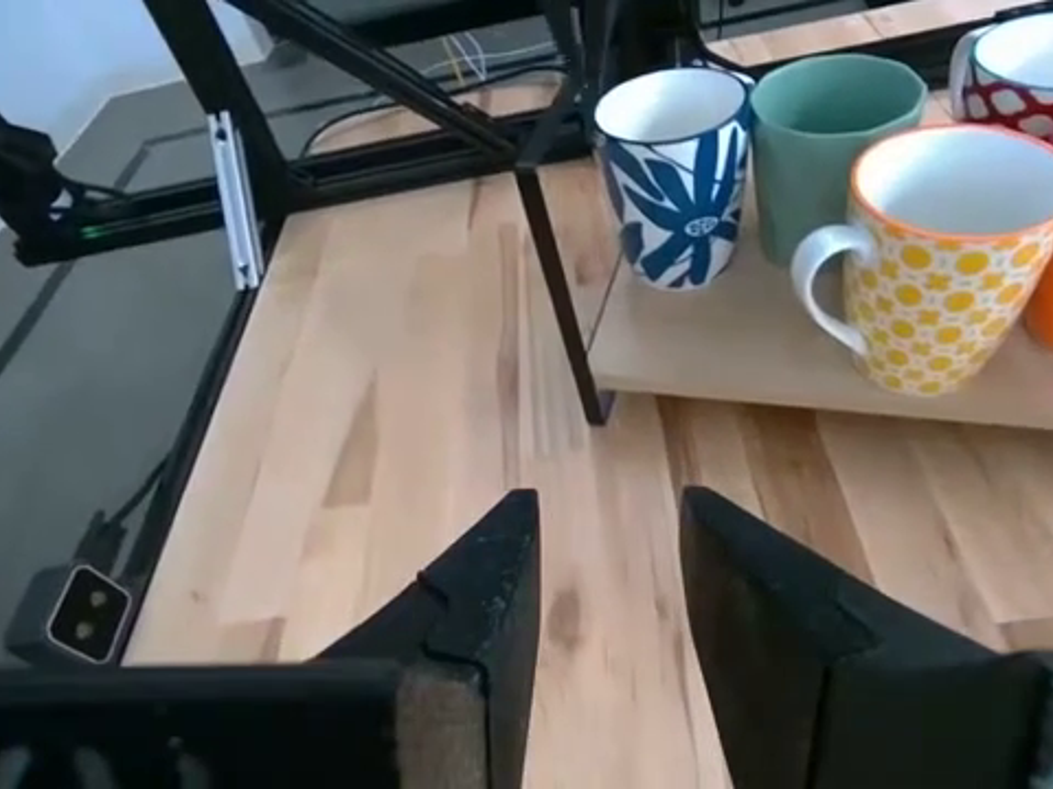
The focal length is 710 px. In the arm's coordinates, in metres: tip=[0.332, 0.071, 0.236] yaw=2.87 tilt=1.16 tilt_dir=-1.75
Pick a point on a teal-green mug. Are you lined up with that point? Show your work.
Teal-green mug: pixel (839, 99)
Where the gripper would land if it went straight down: below the image
Gap right in the image ~ 0.136 m
Gap up in the image ~ 0.345 m
Image right, in the arm's axes = (cos(yaw), sin(yaw)) = (cos(2.87), sin(2.87)) = (-0.963, 0.268)
Image up, in the arm's axes = (-sin(yaw), cos(yaw)) = (-0.268, -0.963)
Move = gap right * image right + gap up * image up = 0.136 * (-0.963, 0.268) + 0.345 * (-0.268, -0.963) = (-0.223, -0.296) m
Target = tip + move = (0.332, 0.071) + (-0.223, -0.296) = (0.109, -0.225) m
Distance to move = sqrt((-0.223)**2 + (-0.296)**2) = 0.371 m
Lined up (within 0.02 m)? 0.371 >= 0.02, so no
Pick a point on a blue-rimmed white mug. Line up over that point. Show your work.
Blue-rimmed white mug: pixel (674, 117)
Where the gripper would land if it went straight down: below the image
Gap right in the image ~ 0.042 m
Gap up in the image ~ 0.331 m
Image right, in the arm's axes = (cos(yaw), sin(yaw)) = (cos(2.87), sin(2.87)) = (-0.963, 0.268)
Image up, in the arm's axes = (-sin(yaw), cos(yaw)) = (-0.268, -0.963)
Move = gap right * image right + gap up * image up = 0.042 * (-0.963, 0.268) + 0.331 * (-0.268, -0.963) = (-0.129, -0.307) m
Target = tip + move = (0.332, 0.071) + (-0.129, -0.307) = (0.203, -0.236) m
Distance to move = sqrt((-0.129)**2 + (-0.307)**2) = 0.333 m
Lined up before moving (within 0.02 m)? 0.333 >= 0.02, so no
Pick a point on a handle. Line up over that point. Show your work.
Handle: pixel (834, 239)
Where the gripper would land if it went straight down: below the image
Gap right in the image ~ 0.093 m
Gap up in the image ~ 0.198 m
Image right, in the arm's axes = (cos(yaw), sin(yaw)) = (cos(2.87), sin(2.87)) = (-0.963, 0.268)
Image up, in the arm's axes = (-sin(yaw), cos(yaw)) = (-0.268, -0.963)
Move = gap right * image right + gap up * image up = 0.093 * (-0.963, 0.268) + 0.198 * (-0.268, -0.963) = (-0.143, -0.166) m
Target = tip + move = (0.332, 0.071) + (-0.143, -0.166) = (0.189, -0.095) m
Distance to move = sqrt((-0.143)**2 + (-0.166)**2) = 0.219 m
Lined up before moving (within 0.02 m)? 0.219 >= 0.02, so no
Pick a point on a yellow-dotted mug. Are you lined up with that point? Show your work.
Yellow-dotted mug: pixel (966, 189)
Where the gripper would land if it went straight down: below the image
Gap right in the image ~ 0.158 m
Gap up in the image ~ 0.226 m
Image right, in the arm's axes = (cos(yaw), sin(yaw)) = (cos(2.87), sin(2.87)) = (-0.963, 0.268)
Image up, in the arm's axes = (-sin(yaw), cos(yaw)) = (-0.268, -0.963)
Move = gap right * image right + gap up * image up = 0.158 * (-0.963, 0.268) + 0.226 * (-0.268, -0.963) = (-0.213, -0.175) m
Target = tip + move = (0.332, 0.071) + (-0.213, -0.175) = (0.119, -0.104) m
Distance to move = sqrt((-0.213)**2 + (-0.175)**2) = 0.276 m
Lined up (within 0.02 m)? 0.276 >= 0.02, so no
